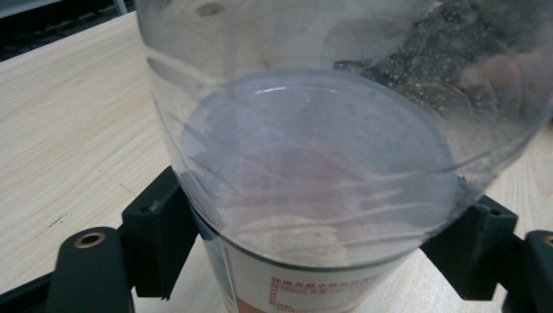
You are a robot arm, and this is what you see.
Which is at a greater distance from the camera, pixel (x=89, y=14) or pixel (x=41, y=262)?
Pixel (x=89, y=14).
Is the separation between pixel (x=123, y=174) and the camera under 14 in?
Yes.
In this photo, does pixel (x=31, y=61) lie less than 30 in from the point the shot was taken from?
Yes.
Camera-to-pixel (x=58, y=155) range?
About 9.2 in.
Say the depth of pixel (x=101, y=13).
About 79.7 in.
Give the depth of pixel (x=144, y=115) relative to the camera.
About 10.6 in.
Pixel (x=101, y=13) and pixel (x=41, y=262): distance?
About 95.4 in.
